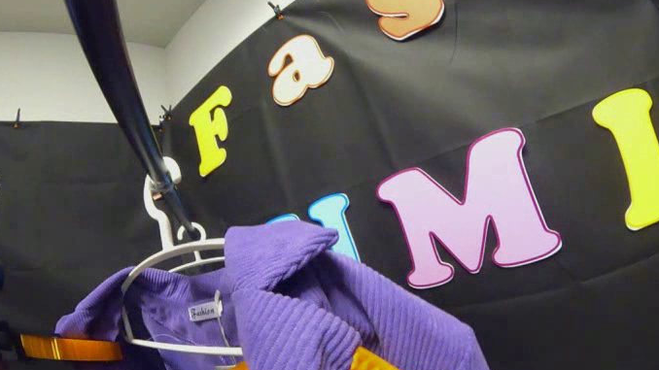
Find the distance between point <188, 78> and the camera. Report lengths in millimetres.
Close to 1653 mm.

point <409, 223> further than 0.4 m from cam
yes

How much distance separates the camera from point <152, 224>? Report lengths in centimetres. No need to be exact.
I'd estimate 107 cm.

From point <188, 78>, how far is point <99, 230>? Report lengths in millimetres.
1168 mm or so.

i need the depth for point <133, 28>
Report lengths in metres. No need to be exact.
Point <133, 28> sits about 1.64 m away.

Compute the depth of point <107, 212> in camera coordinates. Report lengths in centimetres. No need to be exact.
102 cm or so.

